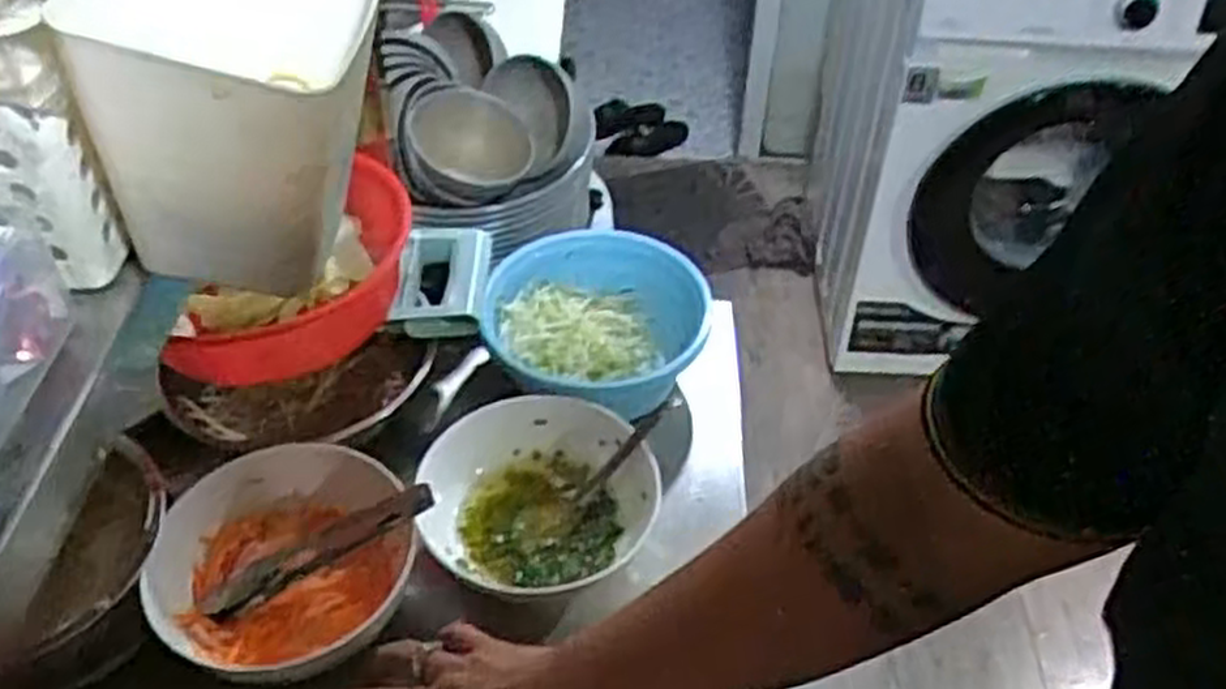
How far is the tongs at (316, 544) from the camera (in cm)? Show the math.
Endpoints: (198, 610), (432, 493)
Physical span: about 18.0 cm
Span in pixels = sqrt((432 - 198)^2 + (610 - 493)^2) = 262 px
Focal length: about 1030 px
Depth = focal length * physical span / span in pixels = 1030 * 18.0 / 262 = 70.8 cm
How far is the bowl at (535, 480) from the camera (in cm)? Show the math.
Endpoints: (414, 480), (661, 480)
Physical span: about 18.4 cm
Span in pixels = 661 - 414 = 247 px
Depth = focal length * physical span / span in pixels = 1030 * 18.4 / 247 = 76.7 cm
